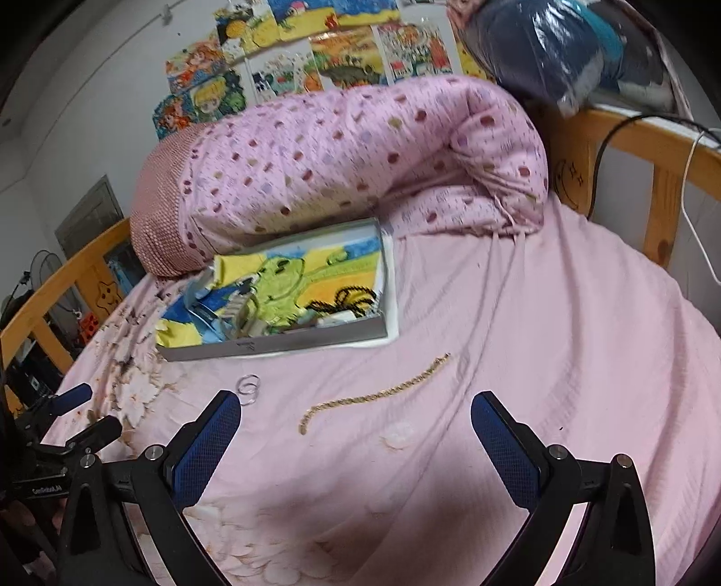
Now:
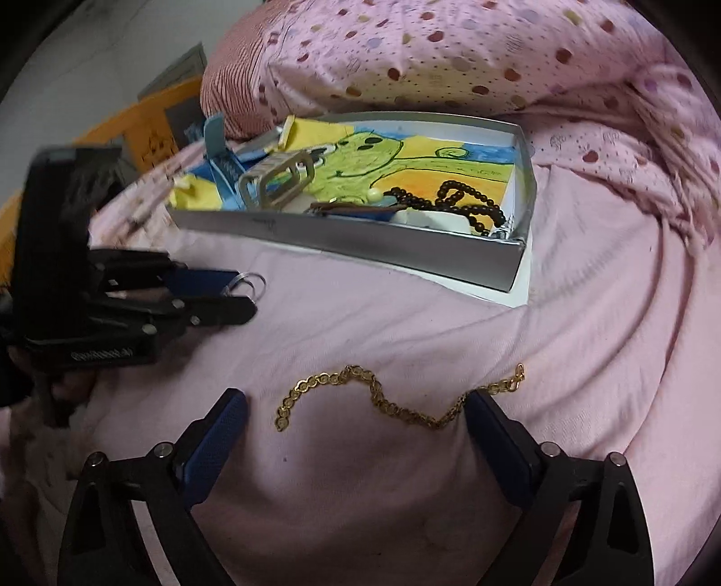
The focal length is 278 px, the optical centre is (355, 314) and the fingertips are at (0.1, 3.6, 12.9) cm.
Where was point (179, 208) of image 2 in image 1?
[167, 347]
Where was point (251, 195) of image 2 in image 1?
[229, 330]
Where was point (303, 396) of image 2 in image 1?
[309, 416]
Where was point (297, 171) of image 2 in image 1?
[249, 307]
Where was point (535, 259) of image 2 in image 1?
[399, 312]
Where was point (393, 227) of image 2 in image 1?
[318, 329]
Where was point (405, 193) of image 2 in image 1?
[318, 302]
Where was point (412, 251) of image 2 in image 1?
[331, 336]
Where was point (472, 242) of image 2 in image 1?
[358, 322]
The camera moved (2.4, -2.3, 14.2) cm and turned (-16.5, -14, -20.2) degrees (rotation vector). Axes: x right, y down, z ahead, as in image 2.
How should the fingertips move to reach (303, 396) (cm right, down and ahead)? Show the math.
In image 1: (309, 416)
Lens distortion: too large to triangulate
Estimated depth ≈ 11.8 cm
Right of the camera ≈ -2.3 cm
Down from the camera ≈ 3.7 cm
Offset = (right, down, depth) − fingertips = (-2.3, 3.7, 11.8) − (0.1, 3.6, 12.9) = (-2.4, 0.1, -1.1) cm
If I closed now, would that point be between the fingertips? maybe
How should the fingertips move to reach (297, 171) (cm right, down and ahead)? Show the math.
In image 1: (249, 307)
Lens distortion: significant, but it mostly cancels in the depth
Without the rotation = (249, 307) rotated by (16.5, 14, 20.2) degrees = (339, 203)
Disparity in x = 339 − 297 = 42 px
Pixels from centre = 339 − 355 = -16 px
Depth = (focal length × move right − pixels from centre × move ahead) / disparity = (278 × 2.4 − (-16) × 14.2) / 42 = (667.2 − (-227.2)) / 42 = 894.4 / 42 = 21.3 cm
Right of the camera ≈ -5.0 cm
Down from the camera ≈ -12.2 cm
Offset = (right, down, depth) − fingertips = (-5.0, -12.2, 21.3) − (0.1, 3.6, 12.9) = (-5.1, -15.8, 8.4) cm
If I closed now, would that point be between the fingertips? no
